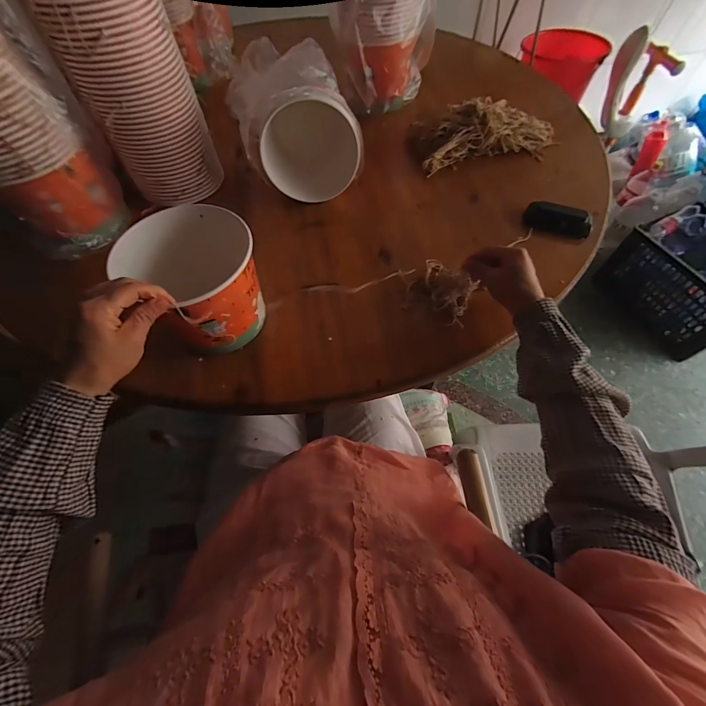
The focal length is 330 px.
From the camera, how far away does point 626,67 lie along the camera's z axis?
115.4 cm

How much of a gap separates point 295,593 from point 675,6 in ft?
7.668

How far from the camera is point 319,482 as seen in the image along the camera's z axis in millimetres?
455

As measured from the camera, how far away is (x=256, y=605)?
0.247 meters

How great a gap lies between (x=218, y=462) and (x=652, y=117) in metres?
2.312

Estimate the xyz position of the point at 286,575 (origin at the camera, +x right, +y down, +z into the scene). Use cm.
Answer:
(-5.7, 18.8, 27.8)

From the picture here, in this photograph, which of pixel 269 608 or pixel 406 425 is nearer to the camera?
pixel 269 608

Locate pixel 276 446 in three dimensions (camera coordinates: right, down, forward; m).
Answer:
(-0.137, 0.168, 0.589)

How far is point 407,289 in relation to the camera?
0.517m

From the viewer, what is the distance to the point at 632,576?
9.26 inches

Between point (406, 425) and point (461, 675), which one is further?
point (406, 425)

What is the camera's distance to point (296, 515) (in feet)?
1.242

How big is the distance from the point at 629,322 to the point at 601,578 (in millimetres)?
1472

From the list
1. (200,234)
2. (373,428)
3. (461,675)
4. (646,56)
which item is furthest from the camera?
(646,56)

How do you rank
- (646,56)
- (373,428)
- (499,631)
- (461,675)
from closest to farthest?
(461,675) < (499,631) < (373,428) < (646,56)

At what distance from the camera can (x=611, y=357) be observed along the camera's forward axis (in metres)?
1.293

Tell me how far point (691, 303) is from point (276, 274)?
1452 mm

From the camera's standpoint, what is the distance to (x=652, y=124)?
1523 mm

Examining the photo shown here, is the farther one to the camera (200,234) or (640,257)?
(640,257)

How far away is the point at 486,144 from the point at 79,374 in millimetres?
766

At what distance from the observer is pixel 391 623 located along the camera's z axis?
0.235 m

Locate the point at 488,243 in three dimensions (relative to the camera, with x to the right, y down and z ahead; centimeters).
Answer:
(22.8, -18.5, 55.6)

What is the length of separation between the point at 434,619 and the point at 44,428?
339 millimetres
